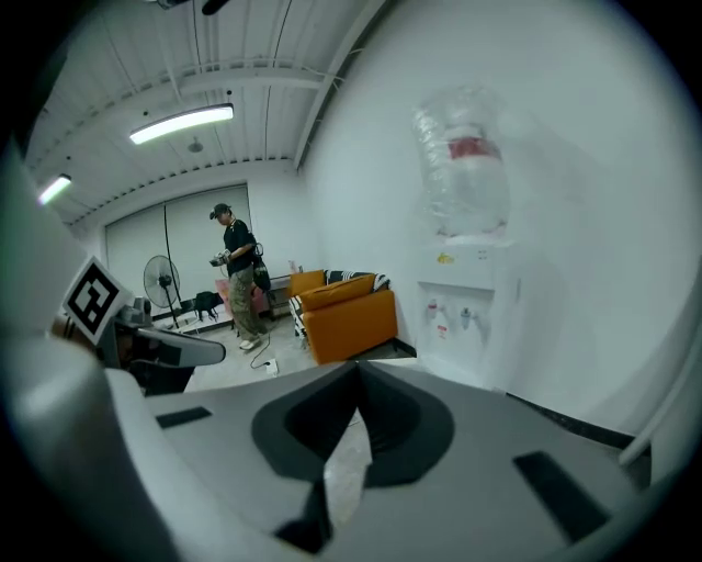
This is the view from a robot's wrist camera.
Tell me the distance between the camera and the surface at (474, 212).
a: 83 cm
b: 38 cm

b

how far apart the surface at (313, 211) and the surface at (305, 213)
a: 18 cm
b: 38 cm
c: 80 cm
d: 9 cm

b

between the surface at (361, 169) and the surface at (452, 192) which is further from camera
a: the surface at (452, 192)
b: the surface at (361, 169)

b

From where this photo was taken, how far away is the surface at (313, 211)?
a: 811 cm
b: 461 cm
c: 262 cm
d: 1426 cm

c

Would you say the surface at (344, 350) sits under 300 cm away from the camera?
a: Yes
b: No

a

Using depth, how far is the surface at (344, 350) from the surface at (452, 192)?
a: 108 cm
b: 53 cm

a

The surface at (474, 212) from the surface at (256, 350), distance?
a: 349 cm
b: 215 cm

b

